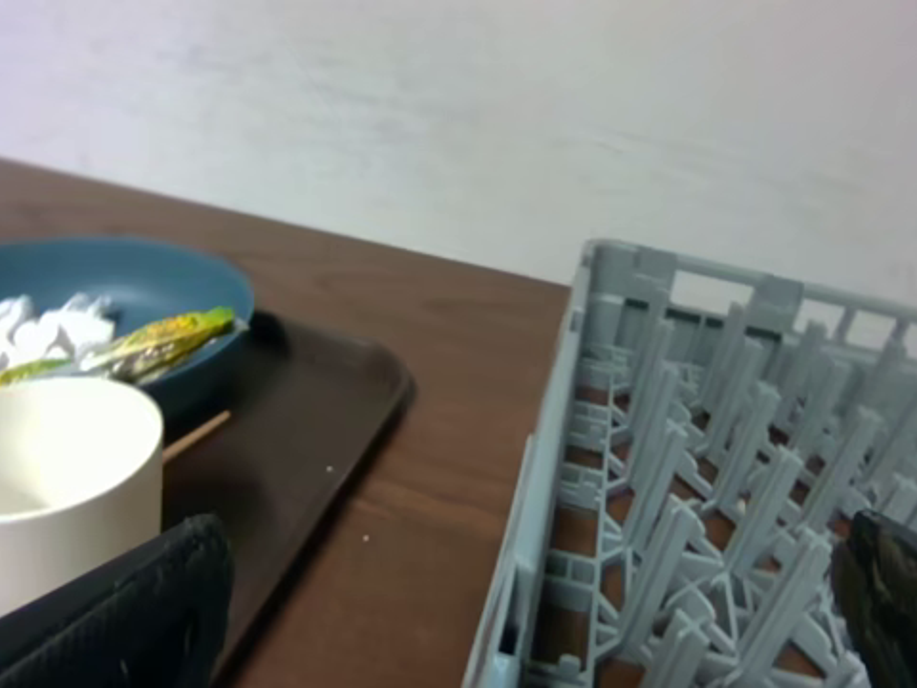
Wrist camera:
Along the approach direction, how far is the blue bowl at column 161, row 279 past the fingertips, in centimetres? ~34.0 cm
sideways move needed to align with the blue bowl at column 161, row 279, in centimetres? left 25.8 cm
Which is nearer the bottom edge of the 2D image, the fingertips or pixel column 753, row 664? pixel column 753, row 664
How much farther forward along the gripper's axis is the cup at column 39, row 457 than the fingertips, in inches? ~5.1 in
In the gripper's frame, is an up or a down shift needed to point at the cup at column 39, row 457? down
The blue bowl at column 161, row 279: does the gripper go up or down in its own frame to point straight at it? down
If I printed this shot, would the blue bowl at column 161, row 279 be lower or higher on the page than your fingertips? higher
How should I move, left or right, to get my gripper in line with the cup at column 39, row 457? left
